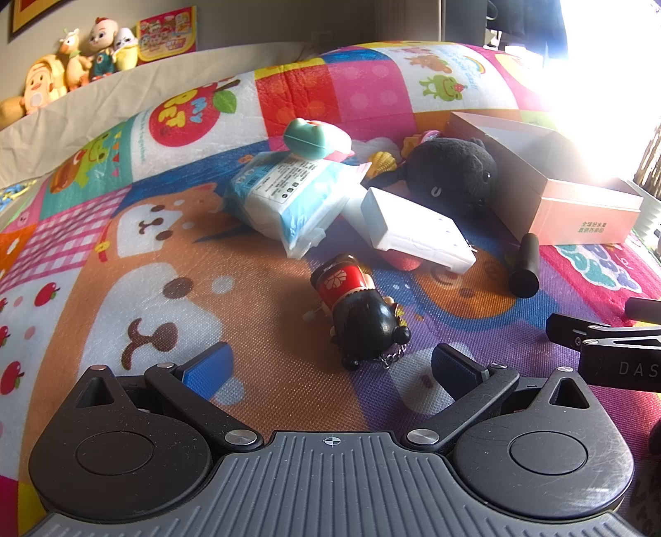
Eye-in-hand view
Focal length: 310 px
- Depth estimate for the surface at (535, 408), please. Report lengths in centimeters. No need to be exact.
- 6 cm
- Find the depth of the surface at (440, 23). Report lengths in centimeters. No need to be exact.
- 55 cm
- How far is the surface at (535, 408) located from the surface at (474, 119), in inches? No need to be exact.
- 15 in
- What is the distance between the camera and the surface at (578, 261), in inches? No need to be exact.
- 9 in
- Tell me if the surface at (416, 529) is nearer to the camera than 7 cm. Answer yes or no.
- yes
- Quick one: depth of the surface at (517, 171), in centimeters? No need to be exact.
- 23 cm
